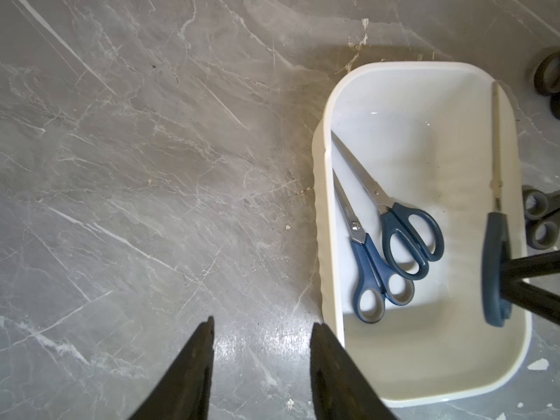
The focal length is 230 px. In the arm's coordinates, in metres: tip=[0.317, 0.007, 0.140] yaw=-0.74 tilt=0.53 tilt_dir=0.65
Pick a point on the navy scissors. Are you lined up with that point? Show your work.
Navy scissors: at (375, 273)
Where the gripper would land: (245, 265)
Error right in the image ≈ 0.131 m
Error up in the image ≈ -0.010 m
Image right, in the arm's axes = (cos(yaw), sin(yaw)) = (cos(-0.74), sin(-0.74)) = (0.738, -0.674)
Image up, in the arm's axes = (-sin(yaw), cos(yaw)) = (0.674, 0.738)
Move = error right × image right + error up × image up = 0.131 × (0.738, -0.674) + (-0.010) × (0.674, 0.738) = (0.090, -0.096) m
Goal = tip + move = (0.317, 0.007) + (0.090, -0.096) = (0.407, -0.089) m
Length of the move = √(0.090² + (-0.096)²) = 0.132 m
Lined up (within 0.02 m)? 0.132 ≥ 0.02, so no
